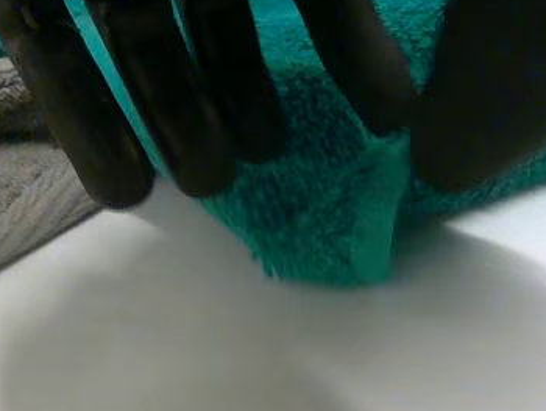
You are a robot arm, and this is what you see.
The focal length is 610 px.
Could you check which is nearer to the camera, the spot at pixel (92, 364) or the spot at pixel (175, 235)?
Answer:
the spot at pixel (92, 364)
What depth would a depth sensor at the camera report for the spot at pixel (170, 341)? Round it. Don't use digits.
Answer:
thirteen centimetres
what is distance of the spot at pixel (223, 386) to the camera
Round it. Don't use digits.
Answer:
eleven centimetres
